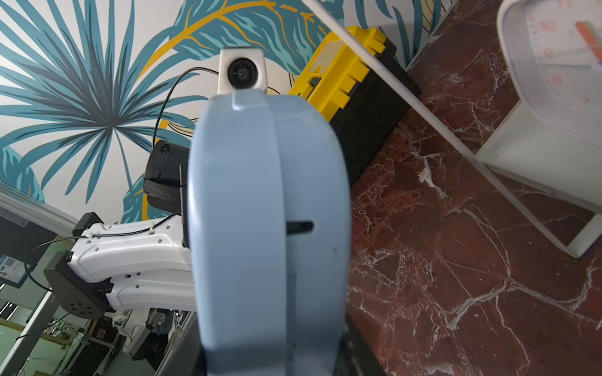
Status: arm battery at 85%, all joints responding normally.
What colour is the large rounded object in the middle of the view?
It is pale greyish blue.
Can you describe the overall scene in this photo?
A smooth, pale blue object fills the middle of the view, with a white robot arm and a small camera behind it. A dark red marbled surface lies to the right, with a white-framed dial at its edge and a yellow and black case further back. The wall behind has a leafy tropical pattern.
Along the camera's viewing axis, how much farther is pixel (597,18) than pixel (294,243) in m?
0.063 m
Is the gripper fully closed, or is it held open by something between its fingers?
It appears to be held partly open by the pale blue object between its fingers.
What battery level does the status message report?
85%
